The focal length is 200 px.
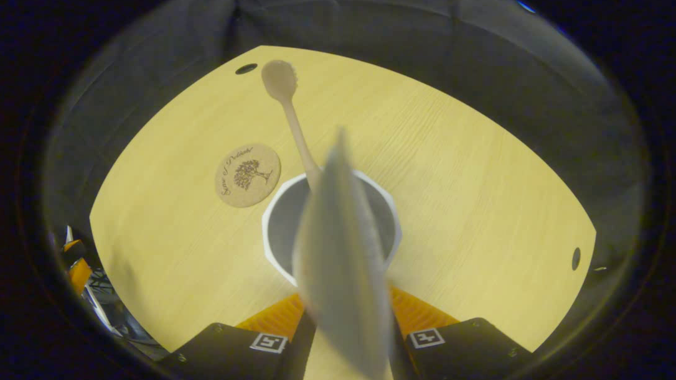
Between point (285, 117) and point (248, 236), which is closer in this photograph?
point (248, 236)

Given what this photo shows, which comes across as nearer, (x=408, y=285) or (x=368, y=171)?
(x=408, y=285)

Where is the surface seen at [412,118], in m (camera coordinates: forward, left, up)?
(0.279, -0.115, 0.128)

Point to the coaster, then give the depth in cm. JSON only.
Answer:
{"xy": [248, 174], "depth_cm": 24.4}

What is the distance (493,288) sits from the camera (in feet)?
0.52

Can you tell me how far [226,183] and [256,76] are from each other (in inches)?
12.27

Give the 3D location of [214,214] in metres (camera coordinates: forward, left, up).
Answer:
(0.224, 0.162, -0.036)

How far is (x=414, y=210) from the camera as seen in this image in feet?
0.70

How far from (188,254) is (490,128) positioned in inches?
21.07

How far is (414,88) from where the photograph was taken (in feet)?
1.04

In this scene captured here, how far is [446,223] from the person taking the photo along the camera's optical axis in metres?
0.20

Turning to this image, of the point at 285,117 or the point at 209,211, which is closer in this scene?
the point at 209,211

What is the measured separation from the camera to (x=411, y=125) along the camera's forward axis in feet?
0.89

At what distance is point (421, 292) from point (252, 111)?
389 mm

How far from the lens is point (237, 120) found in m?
0.30

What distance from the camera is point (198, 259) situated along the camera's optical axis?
19.7 cm

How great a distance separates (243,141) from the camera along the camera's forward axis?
10.70 inches

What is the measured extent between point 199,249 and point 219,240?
0.124 feet

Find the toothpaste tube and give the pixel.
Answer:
(343, 277)
